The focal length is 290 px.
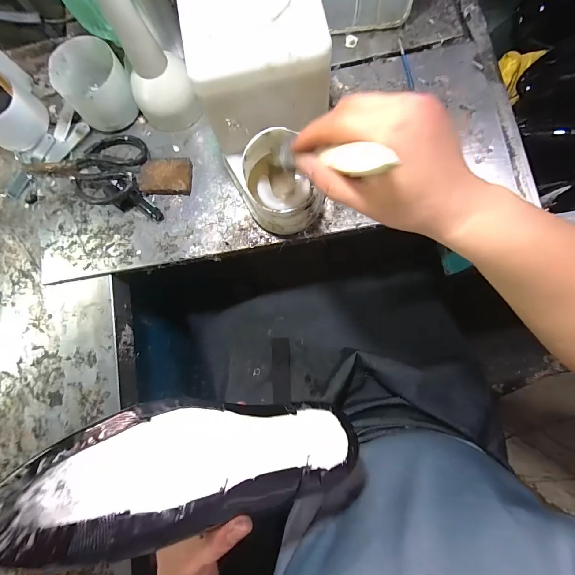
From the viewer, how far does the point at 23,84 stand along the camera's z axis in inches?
16.82

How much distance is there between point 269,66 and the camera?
0.844ft

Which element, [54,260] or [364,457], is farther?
[54,260]

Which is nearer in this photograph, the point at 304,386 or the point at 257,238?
the point at 257,238

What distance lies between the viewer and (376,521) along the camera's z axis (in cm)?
27.1

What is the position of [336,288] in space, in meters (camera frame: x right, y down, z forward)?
(0.094, 0.002, 0.560)

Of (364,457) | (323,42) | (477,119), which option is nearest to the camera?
(323,42)

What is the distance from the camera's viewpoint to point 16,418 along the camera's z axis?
39.3cm

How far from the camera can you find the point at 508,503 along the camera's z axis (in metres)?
0.240

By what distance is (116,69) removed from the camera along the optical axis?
0.374 metres

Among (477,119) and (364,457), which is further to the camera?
(477,119)

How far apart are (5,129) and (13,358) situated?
314 mm

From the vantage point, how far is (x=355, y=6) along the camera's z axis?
0.399m

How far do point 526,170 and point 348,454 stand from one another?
0.423 metres

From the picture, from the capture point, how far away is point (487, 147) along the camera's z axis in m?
0.390

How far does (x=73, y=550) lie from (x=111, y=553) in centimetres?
2.0

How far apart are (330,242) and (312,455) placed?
387 mm

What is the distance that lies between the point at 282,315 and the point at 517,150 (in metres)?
0.430

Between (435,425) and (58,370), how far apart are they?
53.5cm

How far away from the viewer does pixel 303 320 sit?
55.9cm

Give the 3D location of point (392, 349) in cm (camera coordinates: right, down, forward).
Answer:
(18.4, 10.8, 51.2)

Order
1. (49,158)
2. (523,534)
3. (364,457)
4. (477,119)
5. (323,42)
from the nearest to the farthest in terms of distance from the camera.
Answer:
(523,534), (323,42), (364,457), (477,119), (49,158)

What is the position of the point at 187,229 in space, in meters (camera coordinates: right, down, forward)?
(-0.138, -0.080, 0.404)
